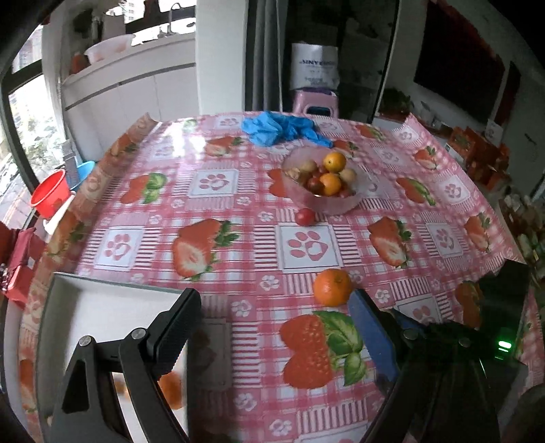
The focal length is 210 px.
Which is nearest the camera out of the surface at (370, 178) and the surface at (409, 299)? -> The surface at (409, 299) is nearer.
Who is nearer to the camera, the surface at (136, 123) or the surface at (330, 230)? -> Should be the surface at (330, 230).
Compute the depth of the surface at (228, 249) in camera coordinates. -> Close to 24.0 cm.
Please tell me the depth of the surface at (148, 146) as seen from the camera. -> Somewhere near 39.0 cm.
Are the camera and the surface at (304, 176) separated by more than 61 cm? Yes or no? -> no
